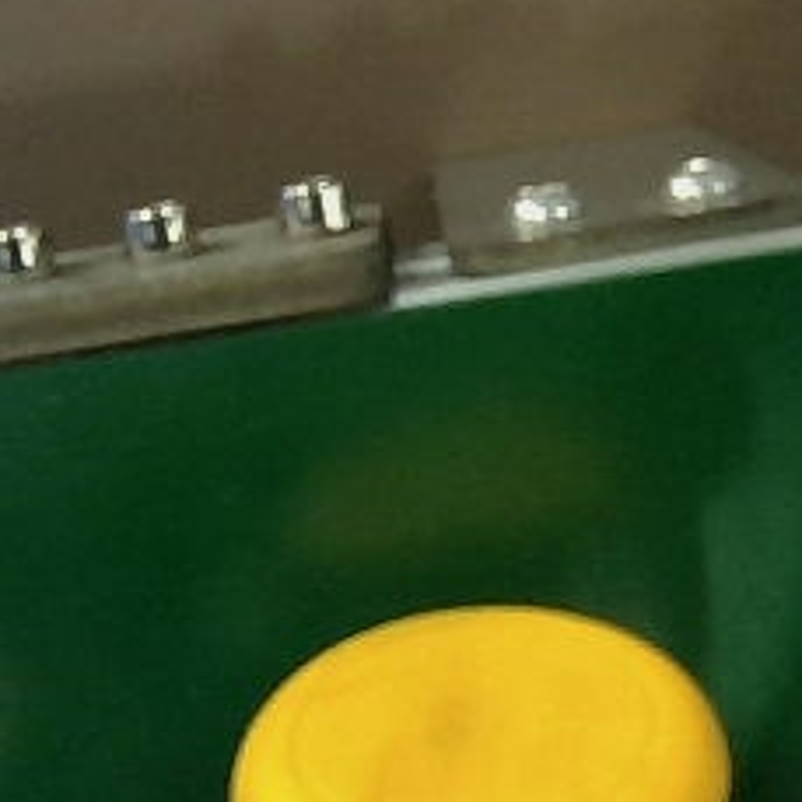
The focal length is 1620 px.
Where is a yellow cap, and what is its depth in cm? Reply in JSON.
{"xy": [478, 768], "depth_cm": 13.8}
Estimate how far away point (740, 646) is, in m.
0.154
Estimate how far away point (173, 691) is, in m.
0.155
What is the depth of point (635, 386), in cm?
14.6
